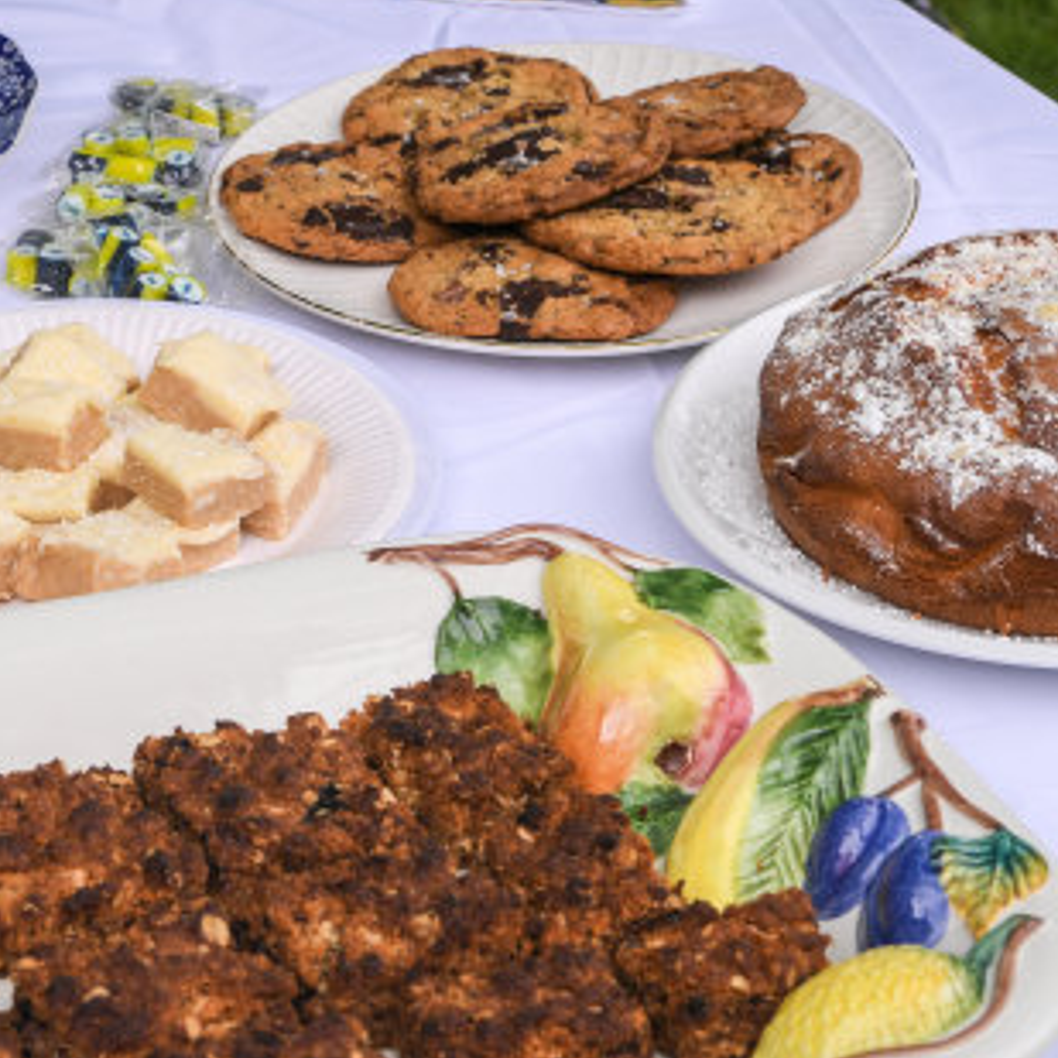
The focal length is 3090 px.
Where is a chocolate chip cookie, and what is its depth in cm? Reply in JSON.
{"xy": [713, 210], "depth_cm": 88.7}
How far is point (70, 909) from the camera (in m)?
0.634
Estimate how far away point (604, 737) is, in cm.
67.2
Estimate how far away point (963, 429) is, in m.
0.723
